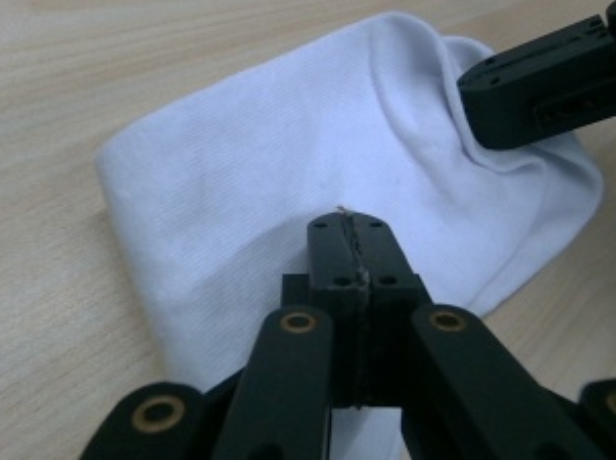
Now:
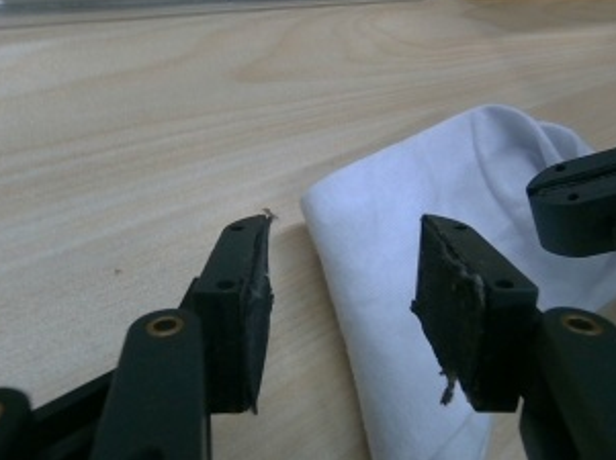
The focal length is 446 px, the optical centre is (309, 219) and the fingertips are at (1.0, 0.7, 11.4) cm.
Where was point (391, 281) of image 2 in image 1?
[226, 276]
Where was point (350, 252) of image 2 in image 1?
[158, 236]
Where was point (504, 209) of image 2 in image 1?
[410, 151]
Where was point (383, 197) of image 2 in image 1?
[217, 152]
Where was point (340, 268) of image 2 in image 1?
[143, 262]
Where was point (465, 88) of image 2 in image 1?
[376, 3]
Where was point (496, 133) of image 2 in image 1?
[400, 54]
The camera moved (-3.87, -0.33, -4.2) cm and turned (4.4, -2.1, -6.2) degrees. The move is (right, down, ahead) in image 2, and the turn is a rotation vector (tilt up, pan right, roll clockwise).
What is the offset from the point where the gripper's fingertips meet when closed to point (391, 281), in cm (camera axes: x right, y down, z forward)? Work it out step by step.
Match in image 1: (226, 276)
Lens distortion: small
Without the rotation = (226, 276) rotated by (-4.4, 2.1, 6.2) degrees = (234, 302)
Parallax in x = 234 - 391 = -157 px
Pixels from centre = 234 - 309 = -75 px
Depth = (focal length * move right - pixels from centre * move ahead) / parallax = (446 * (-3.87) - (-75) * (-4.2)) / (-157) = (-1726.02 - 315) / (-157) = -2041.02 / (-157) = 13.0 cm
Right of the camera = (x - centre x) * depth / focal length = (391 - 309) * 13.0 / 446 = 2.4 cm
Down from the camera = (y - centre y) * depth / focal length = (281 - 219) * 13.0 / 446 = 1.8 cm
From the fingertips = (right, down, depth) - fingertips = (2.4, 1.8, 13.0) - (1.0, 0.7, 11.4) = (1.4, 1.1, 1.6) cm
Between the fingers? maybe
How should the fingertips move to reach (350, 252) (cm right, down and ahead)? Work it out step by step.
Match in image 1: (158, 236)
Lens distortion: small
Without the rotation = (158, 236) rotated by (-4.4, 2.1, 6.2) degrees = (173, 255)
Parallax in x = 173 - 350 = -177 px
Pixels from centre = 173 - 309 = -136 px
Depth = (focal length * move right - pixels from centre * move ahead) / parallax = (446 * (-3.87) - (-136) * (-4.2)) / (-177) = (-1726.02 - 571.2) / (-177) = -2297.22 / (-177) = 13.0 cm
Right of the camera = (x - centre x) * depth / focal length = (350 - 309) * 13.0 / 446 = 1.2 cm
Down from the camera = (y - centre y) * depth / focal length = (252 - 219) * 13.0 / 446 = 1.0 cm
From the fingertips = (right, down, depth) - fingertips = (1.2, 1.0, 13.0) - (1.0, 0.7, 11.4) = (0.2, 0.3, 1.6) cm
Between the fingers? no
